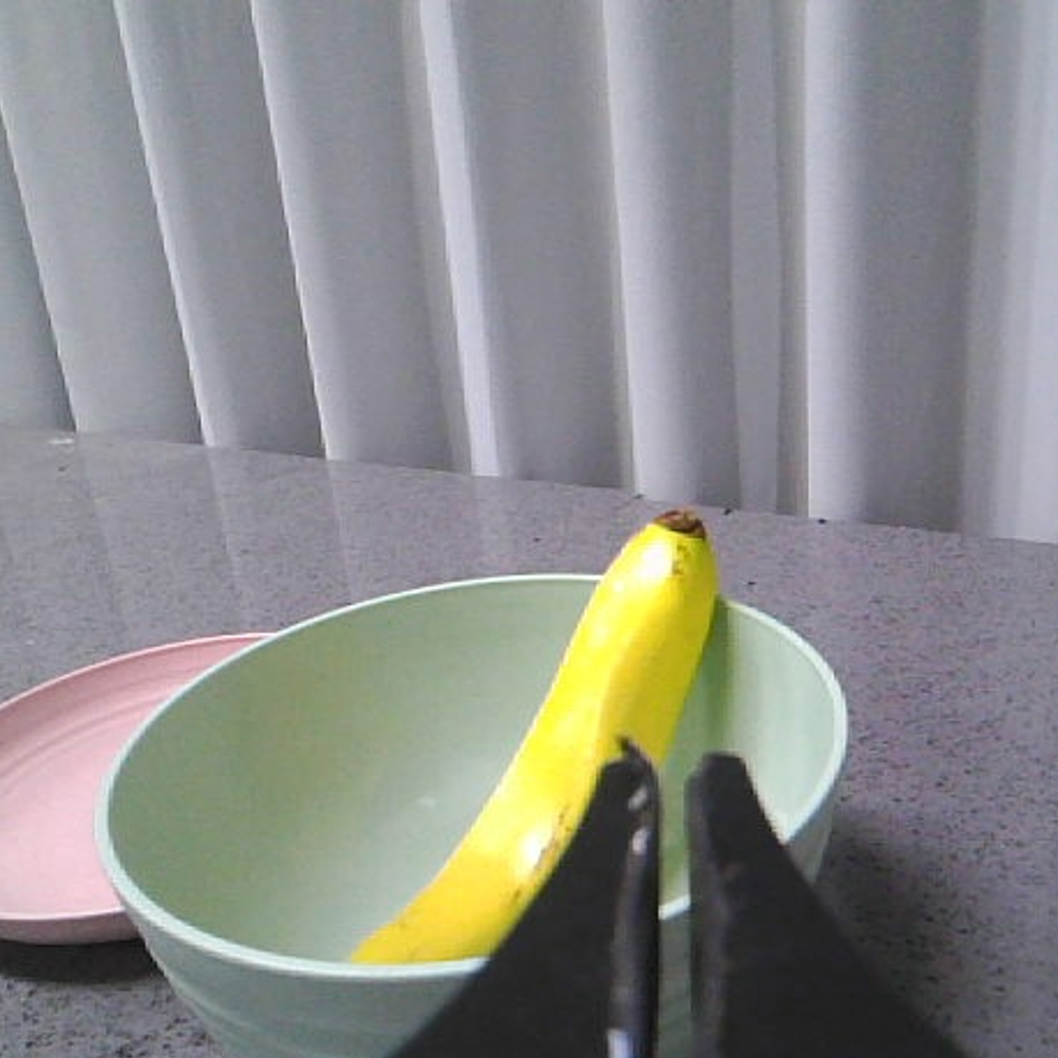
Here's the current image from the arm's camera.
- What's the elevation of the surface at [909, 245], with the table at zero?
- About 16.7 centimetres.
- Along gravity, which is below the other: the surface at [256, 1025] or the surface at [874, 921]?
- The surface at [874, 921].
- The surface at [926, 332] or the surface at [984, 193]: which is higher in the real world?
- The surface at [984, 193].
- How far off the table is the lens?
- About 25.3 centimetres.
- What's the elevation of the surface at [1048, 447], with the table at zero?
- About 5.3 centimetres.
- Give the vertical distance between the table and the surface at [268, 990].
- About 8.8 centimetres.
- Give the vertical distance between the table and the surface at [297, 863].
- About 3.8 centimetres.
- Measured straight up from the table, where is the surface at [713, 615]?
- About 9.5 centimetres.
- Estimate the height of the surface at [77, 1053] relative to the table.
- About 0.0 centimetres.
